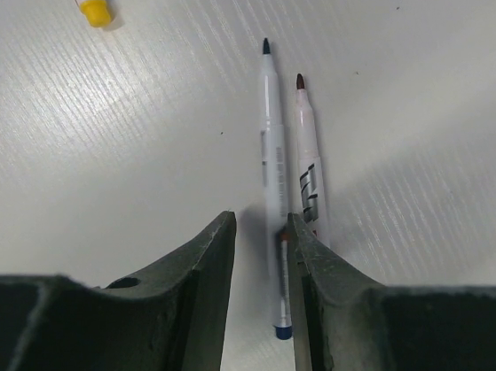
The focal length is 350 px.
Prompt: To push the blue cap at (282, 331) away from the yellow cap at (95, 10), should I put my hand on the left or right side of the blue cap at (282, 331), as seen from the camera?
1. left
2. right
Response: 1

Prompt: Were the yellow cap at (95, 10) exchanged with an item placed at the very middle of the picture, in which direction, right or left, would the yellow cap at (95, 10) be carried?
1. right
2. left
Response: 1

